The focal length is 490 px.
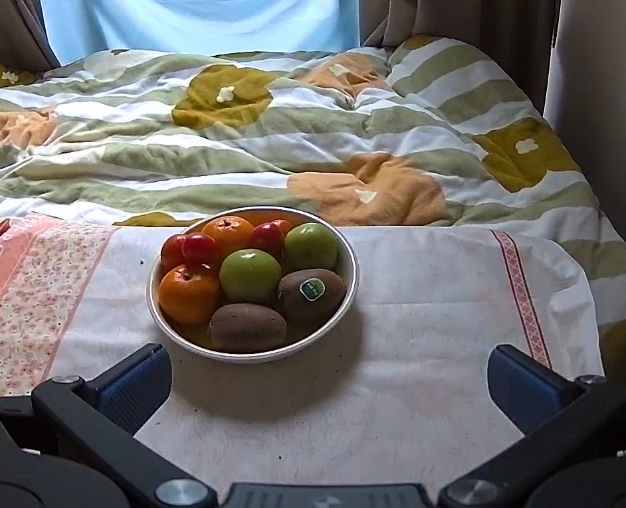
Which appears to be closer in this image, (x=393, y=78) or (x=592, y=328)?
(x=592, y=328)

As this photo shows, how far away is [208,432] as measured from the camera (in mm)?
377

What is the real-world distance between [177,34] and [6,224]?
1.22 metres

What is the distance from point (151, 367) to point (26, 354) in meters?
0.40

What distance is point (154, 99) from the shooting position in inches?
46.30

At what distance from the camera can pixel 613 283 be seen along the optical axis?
0.66m

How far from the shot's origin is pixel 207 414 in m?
0.39

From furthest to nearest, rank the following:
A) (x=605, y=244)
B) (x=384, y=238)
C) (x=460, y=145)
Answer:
1. (x=460, y=145)
2. (x=605, y=244)
3. (x=384, y=238)

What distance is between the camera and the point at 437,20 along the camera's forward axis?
1.23 meters

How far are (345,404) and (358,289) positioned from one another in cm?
13.1

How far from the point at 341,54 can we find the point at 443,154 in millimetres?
589

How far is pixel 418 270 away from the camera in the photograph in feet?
1.65

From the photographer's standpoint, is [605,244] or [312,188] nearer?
[605,244]

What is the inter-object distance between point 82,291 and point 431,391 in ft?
1.21

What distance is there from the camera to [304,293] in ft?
1.39

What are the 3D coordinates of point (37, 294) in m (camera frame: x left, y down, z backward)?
(0.307, 0.048, -0.492)

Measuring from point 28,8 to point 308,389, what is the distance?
1.68 metres

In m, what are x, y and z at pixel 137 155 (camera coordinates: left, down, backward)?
(0.374, -0.207, -0.994)

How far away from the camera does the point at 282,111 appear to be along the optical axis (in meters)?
1.02

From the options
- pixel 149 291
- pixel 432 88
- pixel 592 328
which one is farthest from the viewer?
pixel 432 88

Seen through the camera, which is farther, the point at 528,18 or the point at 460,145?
the point at 528,18

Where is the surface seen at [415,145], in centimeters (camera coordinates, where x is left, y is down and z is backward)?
(-20.4, -21.6, -95.7)

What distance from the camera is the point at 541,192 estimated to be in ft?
2.72
